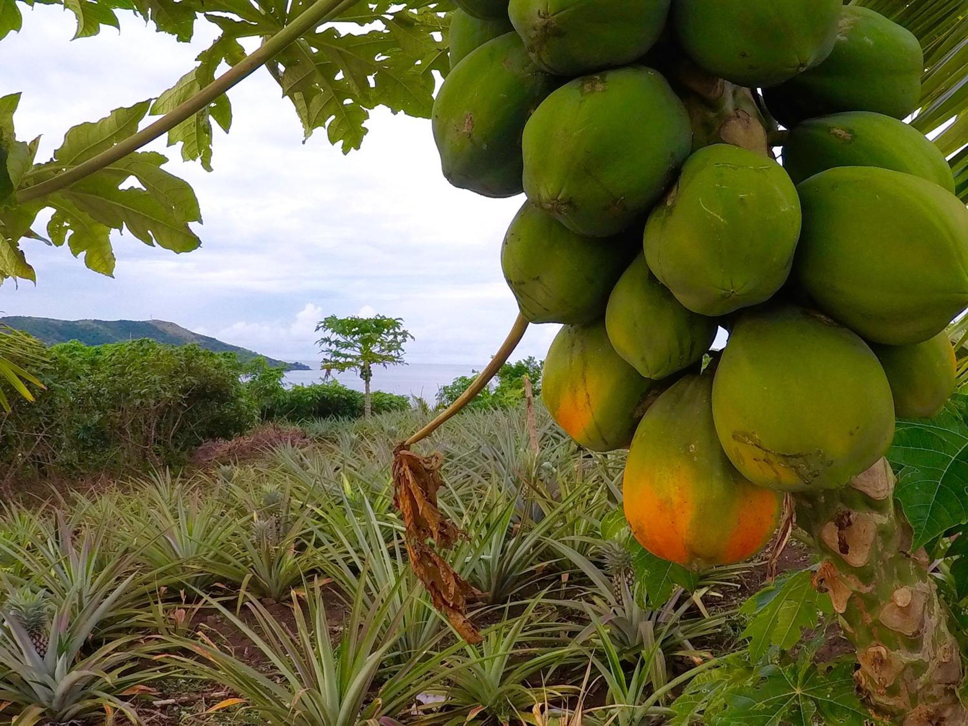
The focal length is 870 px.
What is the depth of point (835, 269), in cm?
71.4
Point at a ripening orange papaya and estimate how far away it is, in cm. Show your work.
Position in the image: (692, 485)
Endpoints: (659, 396), (723, 562)
Size in pixels = √((723 − 659)² + (562 − 396)²) = 178 px
Physical size ≈ 15.9 cm
Distance from the camera = focal length × physical size ÷ size in pixels = 870 × 15.9 ÷ 178 = 77.7 cm
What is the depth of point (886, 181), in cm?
70.8
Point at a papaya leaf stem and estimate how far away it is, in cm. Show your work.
Position in the image: (477, 381)
Endpoints: (407, 447), (526, 319)
Size in pixels = √((526 − 407)² + (447 − 319)²) = 175 px
Physical size ≈ 18.3 cm
Distance from the camera = focal length × physical size ÷ size in pixels = 870 × 18.3 ÷ 175 = 91.0 cm
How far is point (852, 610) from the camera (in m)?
0.871
